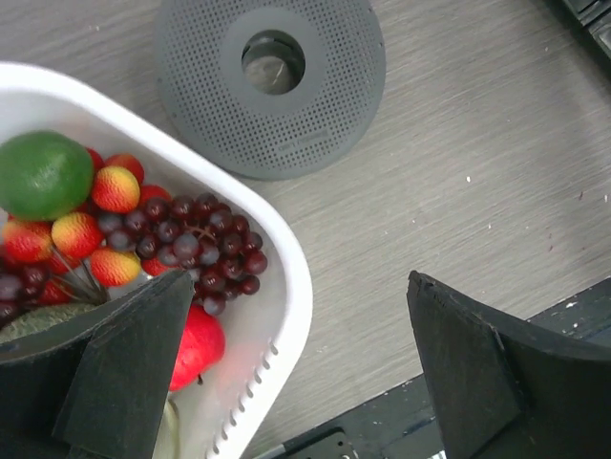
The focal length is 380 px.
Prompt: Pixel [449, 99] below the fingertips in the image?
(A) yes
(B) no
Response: B

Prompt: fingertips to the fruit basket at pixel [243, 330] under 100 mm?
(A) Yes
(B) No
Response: B

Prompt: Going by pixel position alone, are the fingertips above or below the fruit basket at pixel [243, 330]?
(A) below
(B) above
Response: B

